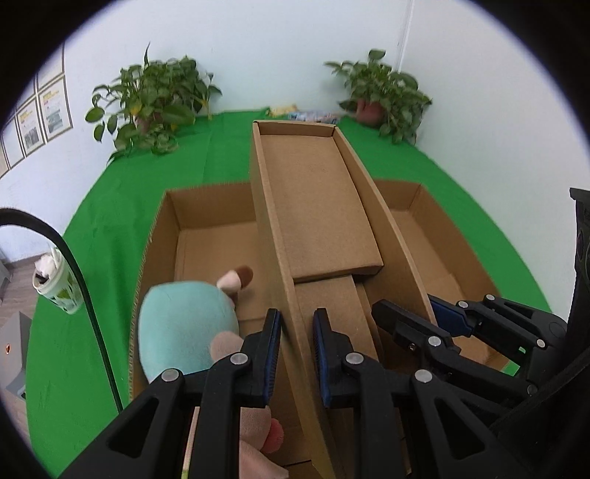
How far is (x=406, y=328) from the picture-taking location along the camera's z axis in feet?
0.389

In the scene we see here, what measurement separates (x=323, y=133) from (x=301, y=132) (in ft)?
0.085

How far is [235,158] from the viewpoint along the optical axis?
50.2cm

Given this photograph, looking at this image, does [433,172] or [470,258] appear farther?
[433,172]

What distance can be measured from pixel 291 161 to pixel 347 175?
0.177 ft

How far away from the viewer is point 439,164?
2.309 feet

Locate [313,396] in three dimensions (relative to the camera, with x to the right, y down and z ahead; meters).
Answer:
(0.008, 0.070, 0.094)

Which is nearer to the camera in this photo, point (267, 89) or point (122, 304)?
point (122, 304)

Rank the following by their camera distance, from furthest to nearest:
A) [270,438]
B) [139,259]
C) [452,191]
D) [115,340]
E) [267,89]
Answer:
[267,89] > [452,191] > [139,259] > [115,340] > [270,438]

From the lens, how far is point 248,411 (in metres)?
0.120

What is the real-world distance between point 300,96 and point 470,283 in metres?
0.986

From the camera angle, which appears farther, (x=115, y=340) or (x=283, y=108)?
(x=283, y=108)

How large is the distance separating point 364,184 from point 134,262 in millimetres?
322

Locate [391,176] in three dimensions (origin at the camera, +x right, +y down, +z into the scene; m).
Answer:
(0.250, -0.203, 0.538)

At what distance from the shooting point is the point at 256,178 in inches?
6.92

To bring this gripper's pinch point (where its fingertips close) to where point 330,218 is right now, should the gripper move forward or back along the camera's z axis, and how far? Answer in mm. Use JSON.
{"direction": "forward", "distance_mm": 45}

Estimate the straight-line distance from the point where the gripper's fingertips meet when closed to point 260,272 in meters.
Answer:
0.171

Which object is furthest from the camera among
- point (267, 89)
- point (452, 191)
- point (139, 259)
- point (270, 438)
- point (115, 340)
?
point (267, 89)

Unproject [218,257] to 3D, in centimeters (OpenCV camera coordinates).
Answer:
(-10.9, 0.6, 30.2)

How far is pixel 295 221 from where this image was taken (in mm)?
169

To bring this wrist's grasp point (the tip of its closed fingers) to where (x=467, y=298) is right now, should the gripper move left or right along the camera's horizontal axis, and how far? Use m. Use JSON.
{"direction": "right", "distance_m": 0.273}

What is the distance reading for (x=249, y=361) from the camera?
0.083 metres

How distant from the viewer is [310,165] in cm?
19.7

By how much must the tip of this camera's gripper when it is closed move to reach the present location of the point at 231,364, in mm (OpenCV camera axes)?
(-26, 9, -51)

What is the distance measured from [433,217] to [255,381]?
405mm

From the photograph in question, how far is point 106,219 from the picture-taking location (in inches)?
12.78

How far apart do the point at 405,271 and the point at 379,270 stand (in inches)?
1.03
